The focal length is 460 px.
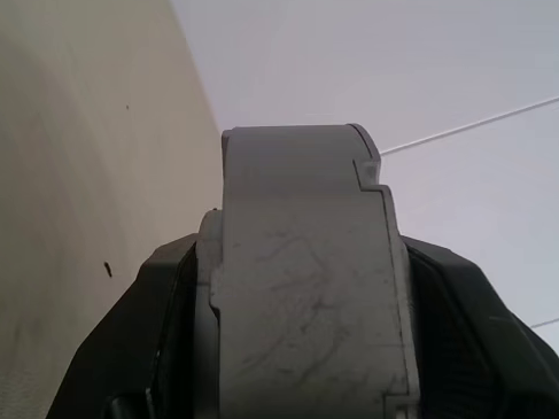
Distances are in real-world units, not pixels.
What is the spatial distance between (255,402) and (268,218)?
0.096 ft

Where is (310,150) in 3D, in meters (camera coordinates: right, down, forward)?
(0.006, -0.012, 0.091)

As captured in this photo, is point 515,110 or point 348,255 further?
point 515,110

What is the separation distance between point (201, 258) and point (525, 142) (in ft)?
1.912

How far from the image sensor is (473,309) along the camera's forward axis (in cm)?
6.8

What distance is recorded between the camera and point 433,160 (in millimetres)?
568

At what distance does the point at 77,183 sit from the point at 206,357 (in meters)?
0.127

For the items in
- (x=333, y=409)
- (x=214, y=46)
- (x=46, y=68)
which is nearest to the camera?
(x=333, y=409)

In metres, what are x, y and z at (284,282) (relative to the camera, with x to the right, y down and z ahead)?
(0.001, 0.012, 0.071)

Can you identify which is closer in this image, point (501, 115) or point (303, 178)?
point (303, 178)

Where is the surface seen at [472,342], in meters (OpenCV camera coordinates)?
(0.027, 0.019, 0.064)

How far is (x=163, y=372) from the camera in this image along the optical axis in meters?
0.061

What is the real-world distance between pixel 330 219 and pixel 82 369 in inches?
1.75

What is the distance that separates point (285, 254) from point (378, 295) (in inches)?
0.63

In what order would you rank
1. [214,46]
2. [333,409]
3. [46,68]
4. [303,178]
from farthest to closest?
[214,46]
[46,68]
[303,178]
[333,409]

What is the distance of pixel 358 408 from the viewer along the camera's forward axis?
0.210 ft

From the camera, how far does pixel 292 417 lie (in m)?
0.063

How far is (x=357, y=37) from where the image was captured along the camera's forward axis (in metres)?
0.505

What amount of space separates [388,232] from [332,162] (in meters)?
0.019

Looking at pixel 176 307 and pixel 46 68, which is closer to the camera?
pixel 176 307

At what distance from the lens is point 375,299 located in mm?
71

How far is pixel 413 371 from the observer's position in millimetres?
66

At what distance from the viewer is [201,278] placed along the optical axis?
3.01 inches
